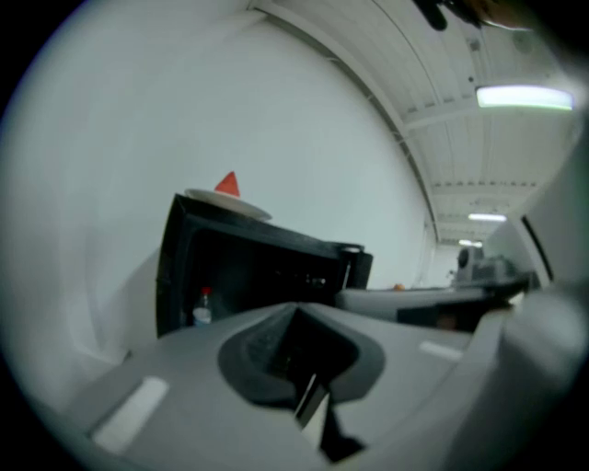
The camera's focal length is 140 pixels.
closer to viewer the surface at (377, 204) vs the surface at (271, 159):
The surface at (271, 159)
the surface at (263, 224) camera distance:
0.206 meters
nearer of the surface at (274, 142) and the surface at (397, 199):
The surface at (274, 142)
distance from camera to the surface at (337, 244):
0.322 meters
